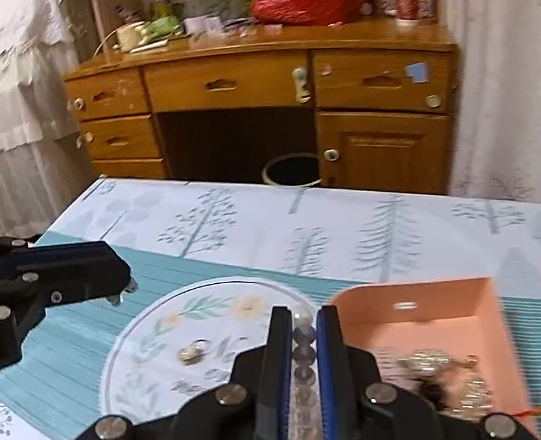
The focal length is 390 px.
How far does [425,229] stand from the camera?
1.254ft

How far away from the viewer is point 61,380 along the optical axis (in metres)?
0.294

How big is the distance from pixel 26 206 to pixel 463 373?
1.645 m

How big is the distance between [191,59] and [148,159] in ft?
1.258

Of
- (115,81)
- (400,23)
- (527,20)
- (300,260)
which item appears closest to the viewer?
(300,260)

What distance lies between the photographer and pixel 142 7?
1.382 metres

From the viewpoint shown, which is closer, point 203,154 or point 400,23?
point 400,23

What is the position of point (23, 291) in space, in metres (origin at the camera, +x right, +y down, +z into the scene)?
(-0.090, 0.026, 0.118)

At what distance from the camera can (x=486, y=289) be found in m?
0.260

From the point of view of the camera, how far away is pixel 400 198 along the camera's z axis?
42.9 cm

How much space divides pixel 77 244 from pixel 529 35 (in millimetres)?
591

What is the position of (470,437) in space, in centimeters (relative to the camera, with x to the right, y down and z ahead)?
(3.9, 4.4, 6.1)

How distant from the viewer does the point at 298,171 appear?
134.9 centimetres

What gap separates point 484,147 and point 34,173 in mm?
1426

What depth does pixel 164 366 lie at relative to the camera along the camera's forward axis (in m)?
0.300

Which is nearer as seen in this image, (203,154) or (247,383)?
(247,383)

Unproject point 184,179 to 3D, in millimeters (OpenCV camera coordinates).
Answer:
(-293, -137, 1296)

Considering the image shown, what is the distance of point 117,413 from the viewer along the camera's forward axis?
0.265 metres

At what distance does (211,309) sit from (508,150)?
0.521 meters

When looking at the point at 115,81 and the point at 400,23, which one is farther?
the point at 115,81

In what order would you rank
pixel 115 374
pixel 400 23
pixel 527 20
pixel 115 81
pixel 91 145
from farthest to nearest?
pixel 91 145 → pixel 115 81 → pixel 400 23 → pixel 527 20 → pixel 115 374

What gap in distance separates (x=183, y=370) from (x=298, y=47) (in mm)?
794

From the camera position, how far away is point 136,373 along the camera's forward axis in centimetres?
29.6
